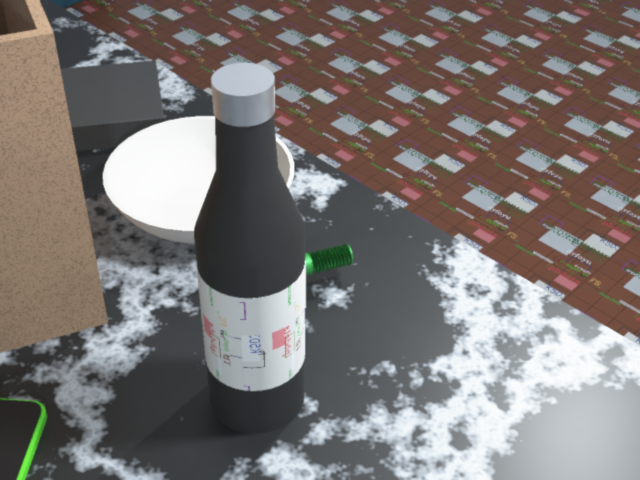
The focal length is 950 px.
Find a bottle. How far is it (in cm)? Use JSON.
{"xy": [250, 262], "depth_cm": 48.8}
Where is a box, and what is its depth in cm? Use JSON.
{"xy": [111, 102], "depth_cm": 80.8}
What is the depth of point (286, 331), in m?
0.531
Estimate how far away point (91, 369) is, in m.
0.616
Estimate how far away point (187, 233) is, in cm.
66.3
